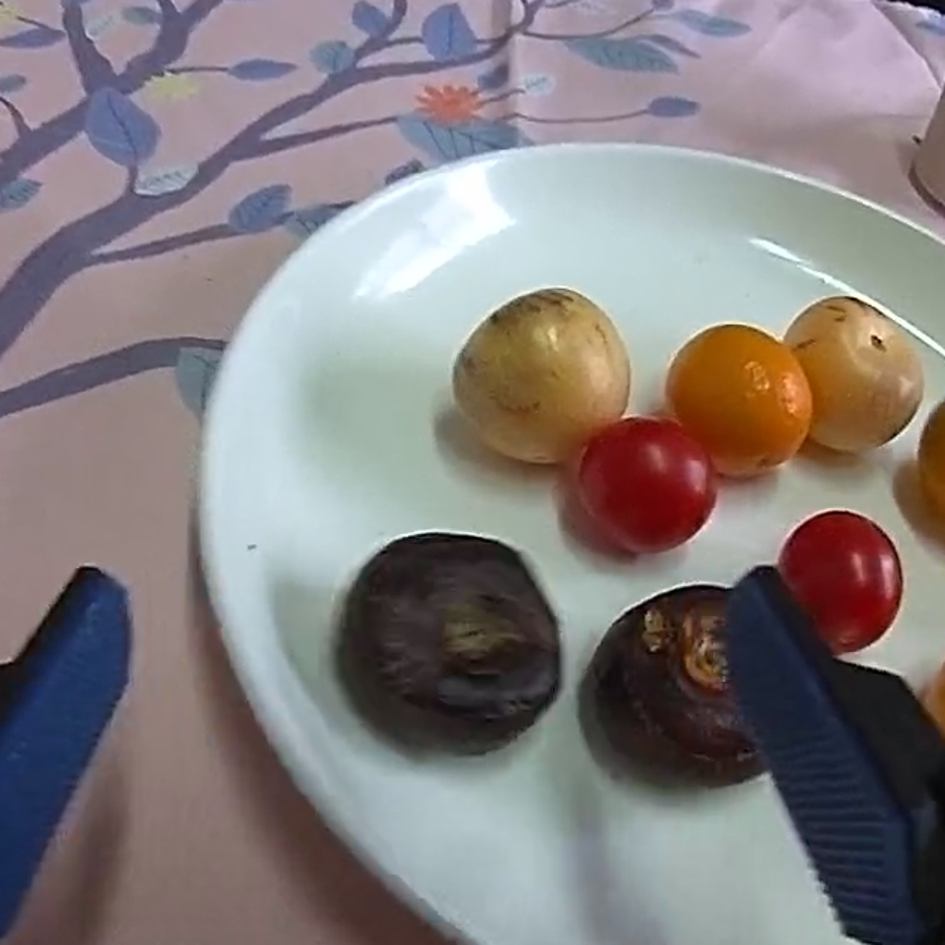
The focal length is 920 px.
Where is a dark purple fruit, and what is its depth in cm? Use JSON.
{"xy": [447, 663], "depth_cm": 15.3}
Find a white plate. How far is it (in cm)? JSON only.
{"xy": [380, 289], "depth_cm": 23.4}
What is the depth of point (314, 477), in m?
0.20
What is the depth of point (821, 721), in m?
0.08
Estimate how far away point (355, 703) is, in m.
0.15
